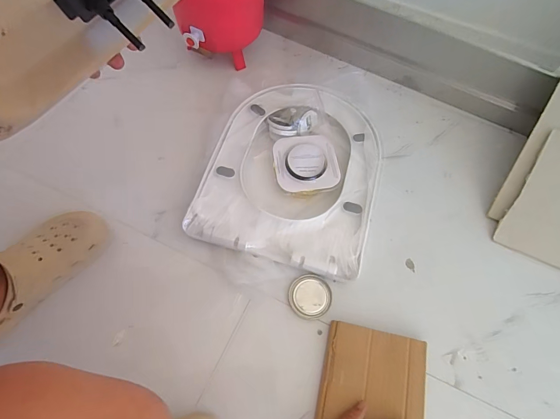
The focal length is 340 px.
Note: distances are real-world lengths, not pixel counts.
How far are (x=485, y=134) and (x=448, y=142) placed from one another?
9.3 centimetres

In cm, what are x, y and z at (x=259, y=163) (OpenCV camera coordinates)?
(-4.3, -9.4, 69.6)

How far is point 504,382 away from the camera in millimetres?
563

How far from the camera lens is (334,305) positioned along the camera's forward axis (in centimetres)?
60.6

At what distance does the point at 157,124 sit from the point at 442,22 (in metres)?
0.812

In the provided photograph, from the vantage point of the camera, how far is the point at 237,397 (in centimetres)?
55.4

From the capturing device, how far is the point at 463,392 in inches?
21.97

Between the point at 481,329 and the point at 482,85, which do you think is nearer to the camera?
the point at 481,329

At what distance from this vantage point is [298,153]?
2.278ft

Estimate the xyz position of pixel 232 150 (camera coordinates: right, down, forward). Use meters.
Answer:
(-0.097, -0.121, 0.692)

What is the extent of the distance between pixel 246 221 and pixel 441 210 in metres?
0.403

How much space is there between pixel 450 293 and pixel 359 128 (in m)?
0.376

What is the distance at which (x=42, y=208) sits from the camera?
2.161ft

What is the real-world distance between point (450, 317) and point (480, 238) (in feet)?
0.596

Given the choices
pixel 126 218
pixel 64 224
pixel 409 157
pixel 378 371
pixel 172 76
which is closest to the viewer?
pixel 378 371

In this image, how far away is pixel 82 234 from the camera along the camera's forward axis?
59.3 cm

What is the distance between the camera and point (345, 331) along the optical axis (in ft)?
1.858

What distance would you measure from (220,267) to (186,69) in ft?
1.678

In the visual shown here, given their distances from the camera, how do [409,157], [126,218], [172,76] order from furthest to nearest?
[172,76], [409,157], [126,218]

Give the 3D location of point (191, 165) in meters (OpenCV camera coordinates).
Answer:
(-0.185, -0.093, 0.707)

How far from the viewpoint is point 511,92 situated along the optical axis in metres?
0.776

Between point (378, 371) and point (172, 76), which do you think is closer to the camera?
point (378, 371)

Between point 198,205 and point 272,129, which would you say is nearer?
point 198,205
